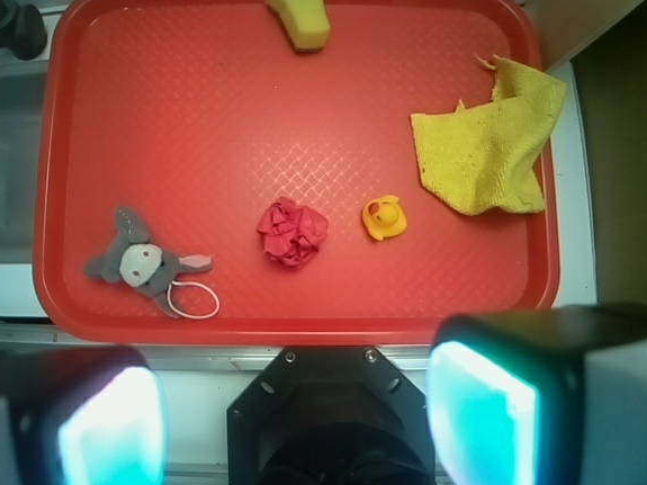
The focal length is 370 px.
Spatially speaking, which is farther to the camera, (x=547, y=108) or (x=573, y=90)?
(x=573, y=90)

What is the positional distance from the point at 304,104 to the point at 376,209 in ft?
0.362

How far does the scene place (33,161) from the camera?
299 millimetres

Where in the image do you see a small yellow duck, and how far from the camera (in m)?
(384, 218), 0.294 m

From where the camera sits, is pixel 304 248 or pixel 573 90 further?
pixel 573 90

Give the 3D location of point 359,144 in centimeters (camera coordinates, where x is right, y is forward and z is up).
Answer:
(3.1, 31.4, 8.2)

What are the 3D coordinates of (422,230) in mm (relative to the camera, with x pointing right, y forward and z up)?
(82, 312, 10)

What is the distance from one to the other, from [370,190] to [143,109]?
206 millimetres

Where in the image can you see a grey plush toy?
(136, 261)

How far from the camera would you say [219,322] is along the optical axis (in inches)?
11.49

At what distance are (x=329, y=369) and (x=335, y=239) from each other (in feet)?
0.334

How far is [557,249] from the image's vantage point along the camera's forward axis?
305 mm

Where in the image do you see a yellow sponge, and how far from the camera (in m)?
(297,8), 0.297 m

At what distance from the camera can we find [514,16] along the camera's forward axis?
1.064 feet

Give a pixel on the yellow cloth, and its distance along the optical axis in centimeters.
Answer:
(483, 143), 30.4 centimeters

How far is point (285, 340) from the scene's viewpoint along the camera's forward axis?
28.7cm

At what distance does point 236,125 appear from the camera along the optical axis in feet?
1.011

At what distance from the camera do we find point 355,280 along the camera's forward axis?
1.000ft

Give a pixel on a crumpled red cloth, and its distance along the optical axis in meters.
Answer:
(290,232), 0.265 meters

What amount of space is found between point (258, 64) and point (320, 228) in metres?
0.160

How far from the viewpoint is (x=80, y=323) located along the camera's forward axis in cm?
27.6

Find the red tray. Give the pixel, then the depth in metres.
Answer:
(295,326), 0.291 metres
